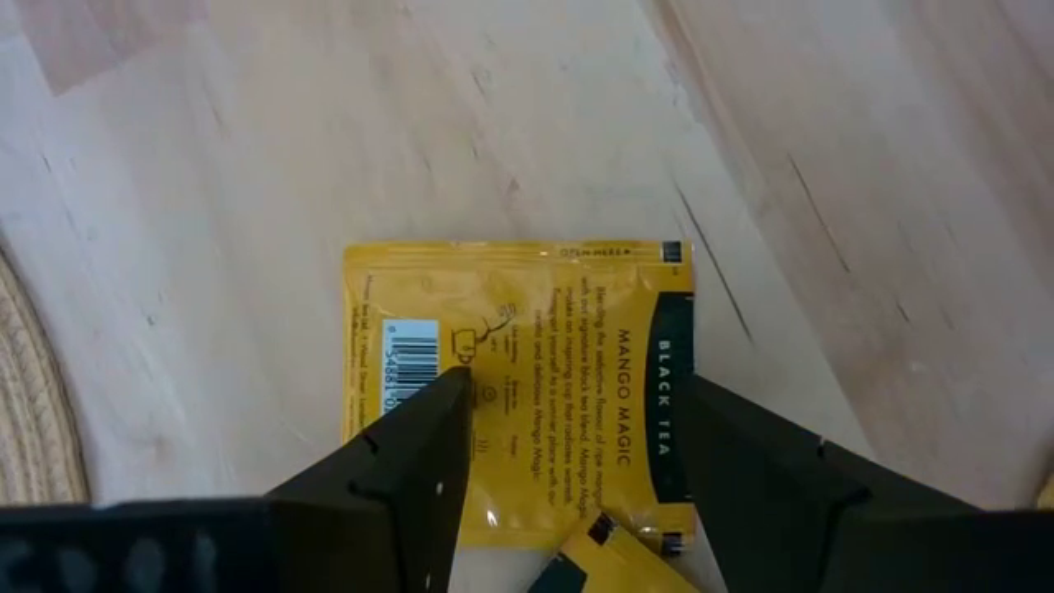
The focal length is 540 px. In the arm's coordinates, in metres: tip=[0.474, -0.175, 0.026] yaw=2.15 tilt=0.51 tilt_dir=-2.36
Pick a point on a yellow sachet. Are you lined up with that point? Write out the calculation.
Yellow sachet: at (552, 356)
Where the gripper would land: (581, 394)
Error right in the picture ≈ -0.005 m
Error up in the picture ≈ 0.008 m
Picture right, in the arm's axes = (cos(yaw), sin(yaw)) = (cos(2.15), sin(2.15)) = (-0.547, 0.837)
Picture up, in the arm's axes = (-sin(yaw), cos(yaw)) = (-0.837, -0.547)
Move = error right * picture right + error up * picture up = -0.005 * (-0.547, 0.837) + 0.008 * (-0.837, -0.547) = (-0.004, -0.009) m
New position = tip + move = (0.474, -0.175) + (-0.004, -0.009) = (0.470, -0.184) m
Distance to move = sqrt((-0.004)^2 + (-0.009)^2) = 0.010 m
Lined up (within 0.02 m)? 0.010 < 0.02, so yes
